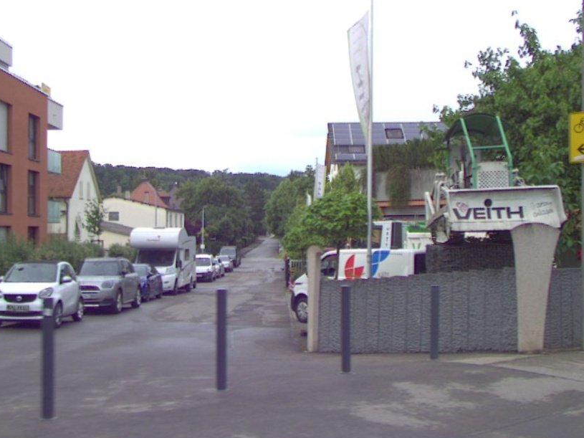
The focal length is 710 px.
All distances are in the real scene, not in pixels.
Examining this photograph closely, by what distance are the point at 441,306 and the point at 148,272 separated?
1931cm

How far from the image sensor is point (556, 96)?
583 inches

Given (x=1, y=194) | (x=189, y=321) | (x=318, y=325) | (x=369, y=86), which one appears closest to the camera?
(x=318, y=325)

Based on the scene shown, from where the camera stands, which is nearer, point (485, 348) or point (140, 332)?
point (485, 348)

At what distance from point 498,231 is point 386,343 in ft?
11.8

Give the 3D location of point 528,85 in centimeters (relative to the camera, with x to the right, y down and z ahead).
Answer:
(455, -249, 1467)

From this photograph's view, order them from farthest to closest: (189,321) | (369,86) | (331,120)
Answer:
1. (331,120)
2. (189,321)
3. (369,86)

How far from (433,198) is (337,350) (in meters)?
3.33

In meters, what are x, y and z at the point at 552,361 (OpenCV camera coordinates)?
(2.87, 1.54, 8.34)

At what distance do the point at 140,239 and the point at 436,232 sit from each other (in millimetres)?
20277

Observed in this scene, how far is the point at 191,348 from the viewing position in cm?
1268

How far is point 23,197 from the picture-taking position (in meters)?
34.7

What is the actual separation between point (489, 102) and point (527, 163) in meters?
1.78

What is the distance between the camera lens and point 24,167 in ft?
114

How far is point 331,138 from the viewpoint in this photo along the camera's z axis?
225 ft

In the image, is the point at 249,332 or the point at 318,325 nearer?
the point at 318,325

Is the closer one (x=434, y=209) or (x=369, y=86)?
(x=434, y=209)

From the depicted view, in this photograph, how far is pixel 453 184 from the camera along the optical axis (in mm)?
13262

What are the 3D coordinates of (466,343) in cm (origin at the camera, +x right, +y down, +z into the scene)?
(242, 169, 1044)

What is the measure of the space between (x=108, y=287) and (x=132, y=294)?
2161mm

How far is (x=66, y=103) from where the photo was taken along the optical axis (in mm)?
41478

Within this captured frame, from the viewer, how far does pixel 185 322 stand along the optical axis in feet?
57.7

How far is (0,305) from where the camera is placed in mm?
15721
